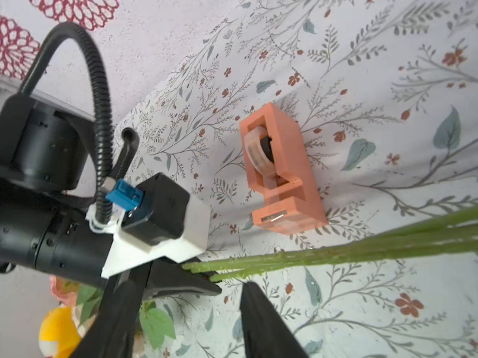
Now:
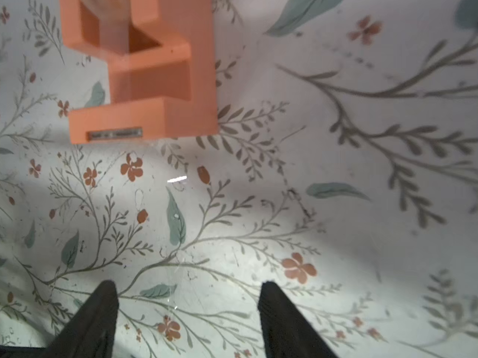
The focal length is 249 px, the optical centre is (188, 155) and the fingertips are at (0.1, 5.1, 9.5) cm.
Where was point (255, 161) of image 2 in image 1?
[355, 236]
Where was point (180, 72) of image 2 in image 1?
[299, 190]
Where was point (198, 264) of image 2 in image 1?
[335, 317]
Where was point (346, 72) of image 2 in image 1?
[390, 179]
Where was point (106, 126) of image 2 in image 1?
[269, 213]
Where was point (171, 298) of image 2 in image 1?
[320, 352]
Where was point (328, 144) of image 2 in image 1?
[396, 217]
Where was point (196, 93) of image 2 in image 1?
[309, 199]
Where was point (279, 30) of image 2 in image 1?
[348, 168]
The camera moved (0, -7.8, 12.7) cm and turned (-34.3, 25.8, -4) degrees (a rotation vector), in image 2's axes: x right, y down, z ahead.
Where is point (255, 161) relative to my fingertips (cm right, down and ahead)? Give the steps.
Same point in image 1: (355, 236)
Lens distortion: small, but non-square pixels can throw off triangulation
Depth by eye: about 12.6 cm
Right of the camera = (x - centre x) * depth / focal length = (255 - 188) * 12.6 / 249 = 3.4 cm
Down from the camera = (y - centre y) * depth / focal length = (161 - 155) * 12.6 / 249 = 0.3 cm
From the fingertips = (right, down, depth) - fingertips = (3.4, 0.3, 12.6) - (0.1, 5.1, 9.5) = (3.3, -4.8, 3.1) cm
Would closing now pinch that exact spot? no
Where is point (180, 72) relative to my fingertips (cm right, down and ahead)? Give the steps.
Same point in image 1: (299, 190)
Lens distortion: small, but non-square pixels can throw off triangulation
Depth by eye: about 10.2 cm
Right of the camera: about -0.4 cm
Down from the camera: about -3.2 cm
From the fingertips = (right, down, depth) - fingertips = (-0.4, -3.2, 10.2) - (0.1, 5.1, 9.5) = (-0.5, -8.3, 0.7) cm
Would closing now pinch that exact spot? no
